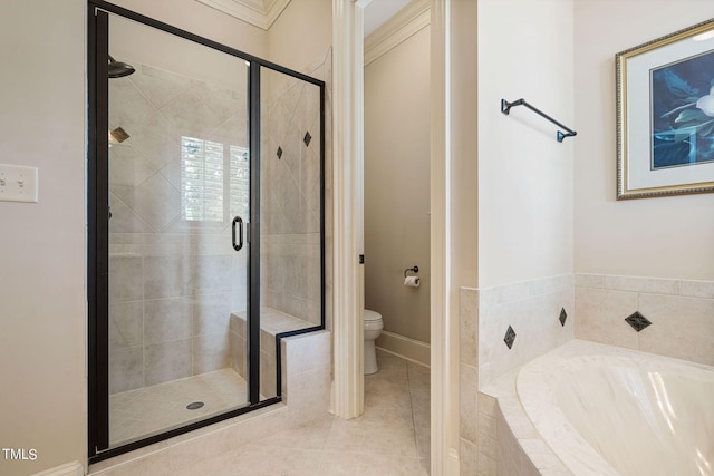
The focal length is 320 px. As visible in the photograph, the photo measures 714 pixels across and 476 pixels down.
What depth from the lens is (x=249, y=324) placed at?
1934 millimetres

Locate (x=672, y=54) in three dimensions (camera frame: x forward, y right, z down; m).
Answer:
(1.62, 1.58, -0.92)

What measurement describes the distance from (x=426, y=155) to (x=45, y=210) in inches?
91.4

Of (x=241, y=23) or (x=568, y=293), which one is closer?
(x=568, y=293)

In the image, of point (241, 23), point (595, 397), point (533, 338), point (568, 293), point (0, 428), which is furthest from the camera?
point (241, 23)

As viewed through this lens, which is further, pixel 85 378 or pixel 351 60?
pixel 351 60

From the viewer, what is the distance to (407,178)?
2.83m

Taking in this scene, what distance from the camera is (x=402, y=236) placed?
288 cm

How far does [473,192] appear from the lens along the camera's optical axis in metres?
1.32

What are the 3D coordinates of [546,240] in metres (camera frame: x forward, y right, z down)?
(1.73, 1.01, 0.01)

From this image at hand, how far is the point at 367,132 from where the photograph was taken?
3236 mm

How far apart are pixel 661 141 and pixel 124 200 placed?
3024 millimetres

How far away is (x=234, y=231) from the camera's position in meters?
1.96

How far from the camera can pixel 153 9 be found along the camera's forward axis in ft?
7.75

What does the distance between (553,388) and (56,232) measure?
2.04m

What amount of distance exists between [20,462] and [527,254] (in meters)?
2.19

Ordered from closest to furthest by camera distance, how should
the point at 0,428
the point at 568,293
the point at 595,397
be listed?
the point at 0,428 < the point at 595,397 < the point at 568,293

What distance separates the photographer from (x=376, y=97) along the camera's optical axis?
3137mm

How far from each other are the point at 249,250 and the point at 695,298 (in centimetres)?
228

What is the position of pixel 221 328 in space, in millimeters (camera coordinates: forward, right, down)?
(2426, -1013, 676)

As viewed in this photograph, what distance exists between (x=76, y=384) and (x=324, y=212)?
4.55ft

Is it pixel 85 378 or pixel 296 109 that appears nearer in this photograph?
pixel 85 378

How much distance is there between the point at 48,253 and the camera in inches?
47.2
